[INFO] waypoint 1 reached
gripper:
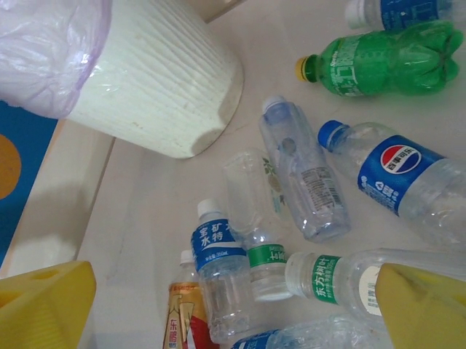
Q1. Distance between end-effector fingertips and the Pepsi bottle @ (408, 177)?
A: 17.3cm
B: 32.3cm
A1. A

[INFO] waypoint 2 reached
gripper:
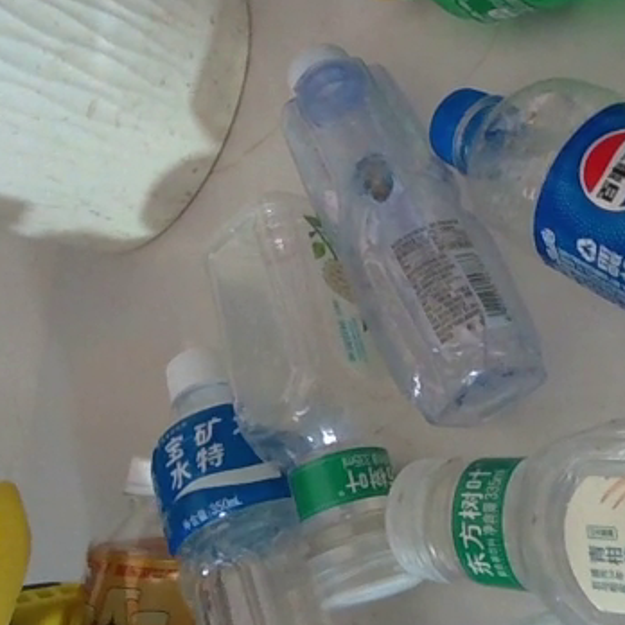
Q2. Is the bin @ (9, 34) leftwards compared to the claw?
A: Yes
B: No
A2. A

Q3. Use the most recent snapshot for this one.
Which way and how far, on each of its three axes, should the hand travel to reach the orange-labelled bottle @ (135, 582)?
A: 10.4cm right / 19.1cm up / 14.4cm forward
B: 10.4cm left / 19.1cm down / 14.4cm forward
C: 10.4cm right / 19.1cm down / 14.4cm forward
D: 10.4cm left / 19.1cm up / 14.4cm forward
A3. B

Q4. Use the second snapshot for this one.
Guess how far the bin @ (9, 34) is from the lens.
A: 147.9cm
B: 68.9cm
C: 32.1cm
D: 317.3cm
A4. C

